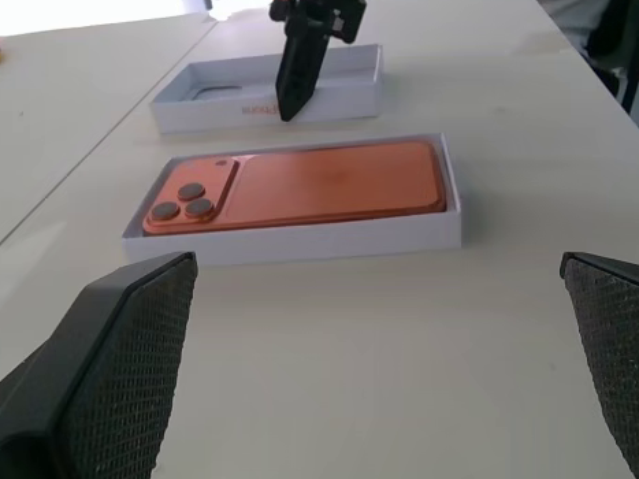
| the surface at (x=145, y=475) distance from viewpoint | 7.9 cm |
| the surface at (x=606, y=375)-to-surface at (x=537, y=95) depth gap | 30.6 cm |
| Euclidean distance the surface at (x=606, y=375) to the surface at (x=38, y=372) | 8.2 cm |
| the surface at (x=571, y=3) / the surface at (x=21, y=182) distance | 98.4 cm |
| the surface at (x=571, y=3) z-depth | 97.6 cm |
| closer to viewer the surface at (x=21, y=182) vs the surface at (x=502, y=244) | The surface at (x=502, y=244) |
| the surface at (x=38, y=372) depth | 6.4 cm |
